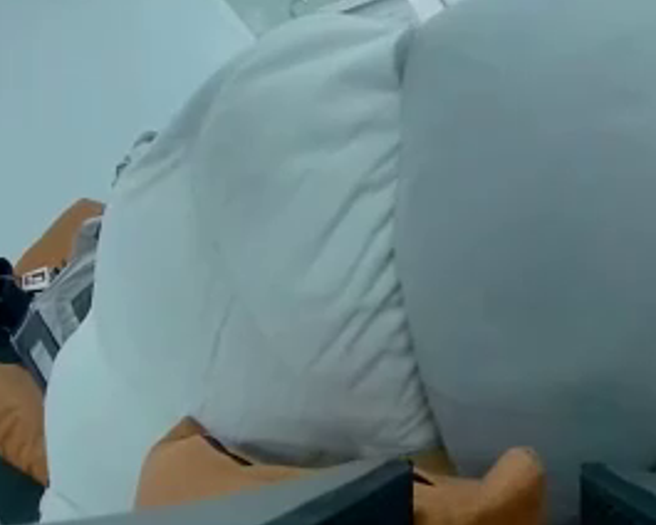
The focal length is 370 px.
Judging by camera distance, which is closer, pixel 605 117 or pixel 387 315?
pixel 605 117

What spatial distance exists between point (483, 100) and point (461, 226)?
0.057 m

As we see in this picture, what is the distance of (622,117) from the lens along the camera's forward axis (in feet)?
0.299

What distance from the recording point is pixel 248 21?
6.454 ft

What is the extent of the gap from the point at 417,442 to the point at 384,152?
0.222 metres

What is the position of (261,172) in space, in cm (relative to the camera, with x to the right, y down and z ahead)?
(-4.9, -6.3, 28.1)

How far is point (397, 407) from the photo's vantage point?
0.275 meters

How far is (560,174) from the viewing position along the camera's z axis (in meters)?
0.109

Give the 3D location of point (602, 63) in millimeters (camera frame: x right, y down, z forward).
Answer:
(89, -74, 98)

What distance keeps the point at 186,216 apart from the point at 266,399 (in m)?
0.180

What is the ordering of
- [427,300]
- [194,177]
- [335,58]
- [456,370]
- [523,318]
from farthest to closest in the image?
1. [194,177]
2. [335,58]
3. [427,300]
4. [456,370]
5. [523,318]

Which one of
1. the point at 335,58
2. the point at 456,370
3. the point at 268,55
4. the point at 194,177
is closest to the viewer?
the point at 456,370

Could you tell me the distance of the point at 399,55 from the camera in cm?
22.1

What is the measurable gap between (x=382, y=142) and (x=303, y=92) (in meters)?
0.068

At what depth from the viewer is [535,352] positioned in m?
0.125

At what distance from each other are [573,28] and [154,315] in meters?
0.407

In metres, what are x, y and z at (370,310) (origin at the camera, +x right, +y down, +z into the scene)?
(0.027, 0.033, 0.256)

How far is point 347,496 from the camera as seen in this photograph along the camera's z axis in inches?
2.89

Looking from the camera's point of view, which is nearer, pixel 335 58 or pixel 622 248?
pixel 622 248

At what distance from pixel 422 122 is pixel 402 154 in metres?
0.032

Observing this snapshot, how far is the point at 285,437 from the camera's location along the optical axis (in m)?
0.348

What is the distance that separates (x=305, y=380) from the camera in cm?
31.7

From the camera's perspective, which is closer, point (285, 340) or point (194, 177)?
point (285, 340)
